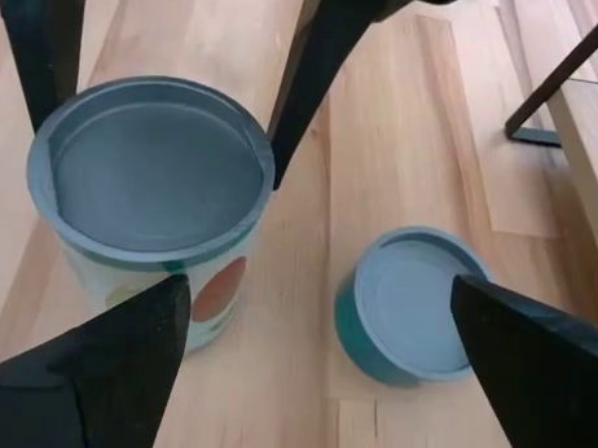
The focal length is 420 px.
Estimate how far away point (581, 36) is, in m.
0.333
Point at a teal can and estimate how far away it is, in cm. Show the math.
Position in the image: (408, 299)
Endpoints: (392, 385), (424, 227)
Size in the image = √((424 − 392)² + (385 − 227)²) = 161 px
Real size ≈ 6.9 cm
Depth = focal length × real size / size in the image = 420 × 6.9 / 161 = 18.0 cm
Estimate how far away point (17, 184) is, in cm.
19.9
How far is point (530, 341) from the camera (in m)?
0.078
